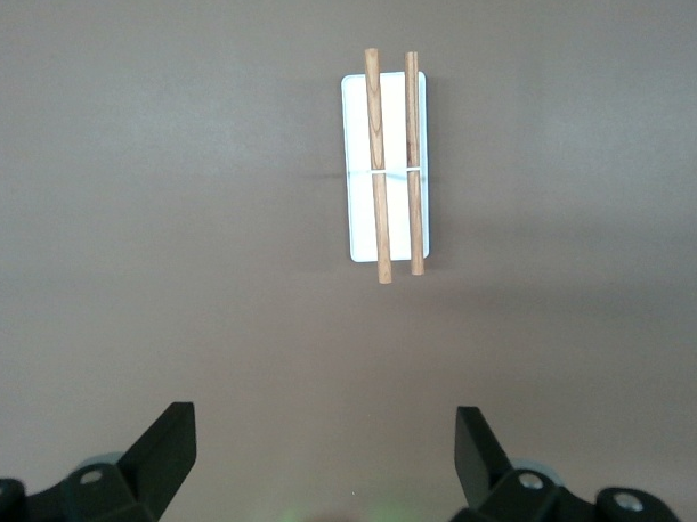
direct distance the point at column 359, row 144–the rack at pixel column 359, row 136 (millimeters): 10
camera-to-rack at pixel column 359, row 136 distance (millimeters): 571
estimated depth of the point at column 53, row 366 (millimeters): 654
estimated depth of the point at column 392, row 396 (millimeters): 647
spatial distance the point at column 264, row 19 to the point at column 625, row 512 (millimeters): 606
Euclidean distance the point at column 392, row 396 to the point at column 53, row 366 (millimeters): 506
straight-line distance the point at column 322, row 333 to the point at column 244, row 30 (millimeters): 412
